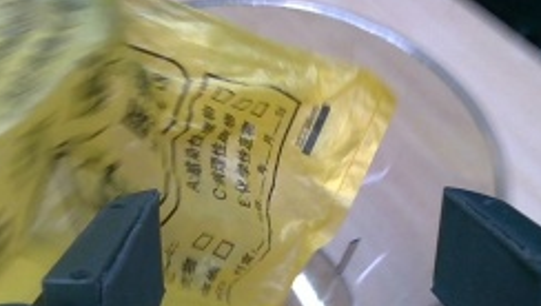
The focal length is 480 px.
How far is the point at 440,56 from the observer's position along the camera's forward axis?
1.592ft

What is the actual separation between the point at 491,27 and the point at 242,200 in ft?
1.440

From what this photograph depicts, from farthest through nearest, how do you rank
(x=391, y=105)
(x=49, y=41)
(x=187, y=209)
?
(x=391, y=105), (x=187, y=209), (x=49, y=41)

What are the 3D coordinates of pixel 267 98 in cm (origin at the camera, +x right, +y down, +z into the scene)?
(-0.2, -2.3, 20.9)

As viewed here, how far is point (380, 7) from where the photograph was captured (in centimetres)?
53.4

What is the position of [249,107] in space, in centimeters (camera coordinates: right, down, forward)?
(-0.9, -1.9, 20.5)

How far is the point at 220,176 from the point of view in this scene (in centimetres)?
20.1

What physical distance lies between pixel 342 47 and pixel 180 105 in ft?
0.270

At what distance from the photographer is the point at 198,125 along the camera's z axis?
0.647ft

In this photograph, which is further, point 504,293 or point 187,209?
point 187,209

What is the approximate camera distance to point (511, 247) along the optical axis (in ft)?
0.254

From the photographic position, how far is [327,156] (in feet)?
0.725

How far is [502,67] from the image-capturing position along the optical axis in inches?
19.07

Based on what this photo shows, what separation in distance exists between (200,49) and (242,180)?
0.188ft

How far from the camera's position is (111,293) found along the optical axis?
0.225 feet

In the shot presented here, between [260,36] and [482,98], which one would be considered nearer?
[260,36]

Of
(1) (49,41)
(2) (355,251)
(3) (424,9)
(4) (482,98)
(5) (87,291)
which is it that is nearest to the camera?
(5) (87,291)

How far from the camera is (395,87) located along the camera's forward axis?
223mm

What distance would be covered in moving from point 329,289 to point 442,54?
0.967 feet

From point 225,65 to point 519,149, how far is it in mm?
306

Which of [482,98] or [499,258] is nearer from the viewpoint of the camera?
[499,258]

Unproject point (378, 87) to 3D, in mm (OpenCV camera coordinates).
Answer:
(49, -30, 224)

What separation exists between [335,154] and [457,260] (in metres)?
0.129
